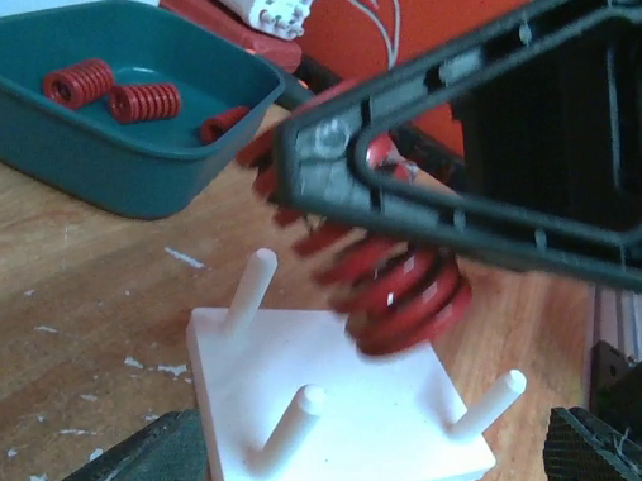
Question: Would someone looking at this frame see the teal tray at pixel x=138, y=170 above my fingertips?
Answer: Yes.

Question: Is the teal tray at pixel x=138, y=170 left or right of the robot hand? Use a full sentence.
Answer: With respect to the fingers, the teal tray at pixel x=138, y=170 is located on the left.

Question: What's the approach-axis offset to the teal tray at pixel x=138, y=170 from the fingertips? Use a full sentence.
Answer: In the gripper's forward direction, the gap from the tips to the teal tray at pixel x=138, y=170 measures 21.6 centimetres.

